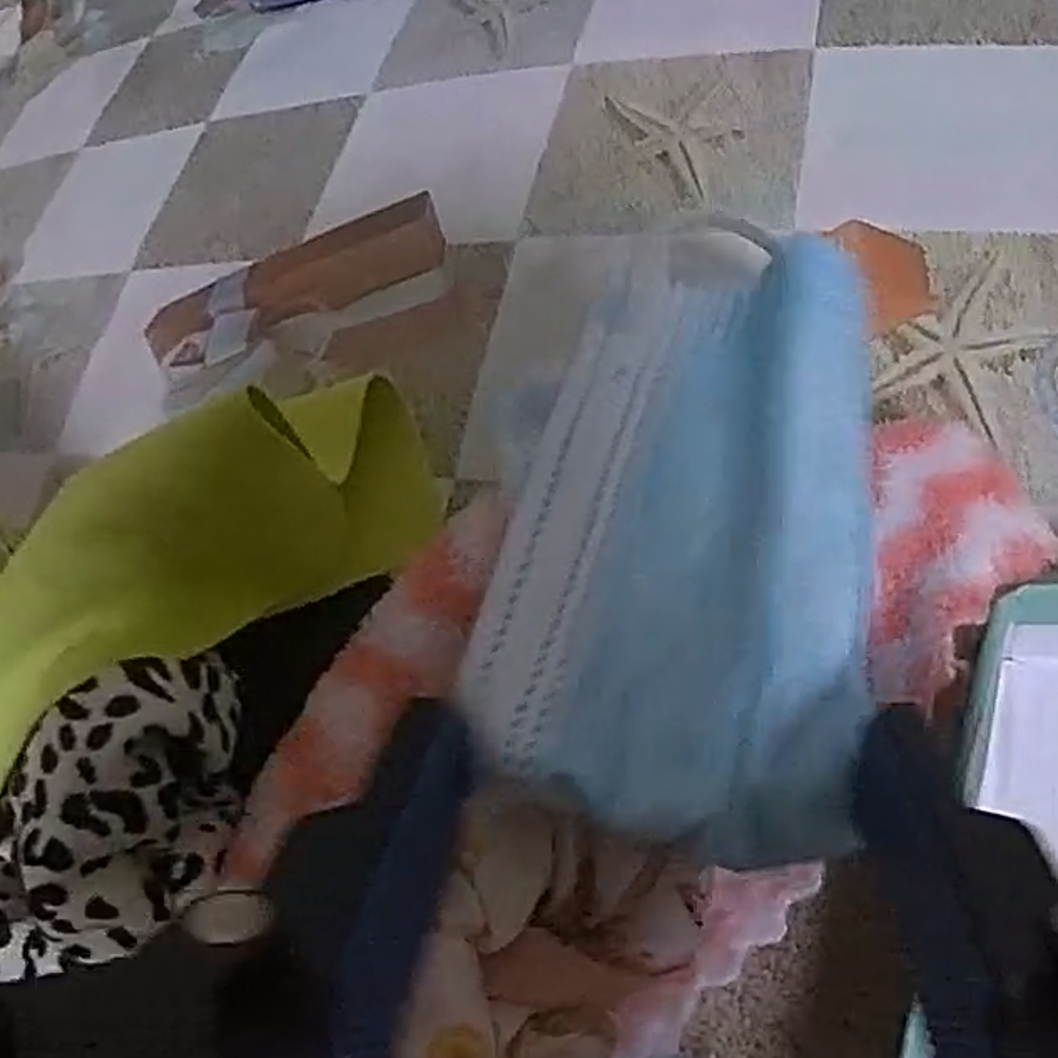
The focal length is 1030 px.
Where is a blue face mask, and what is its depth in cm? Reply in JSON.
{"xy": [664, 666], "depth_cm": 12.3}
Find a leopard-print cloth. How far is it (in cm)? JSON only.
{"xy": [116, 818], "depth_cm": 11.8}
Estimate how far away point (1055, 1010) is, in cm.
6.8
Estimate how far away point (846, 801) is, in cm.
11.2
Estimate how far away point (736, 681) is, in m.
0.119
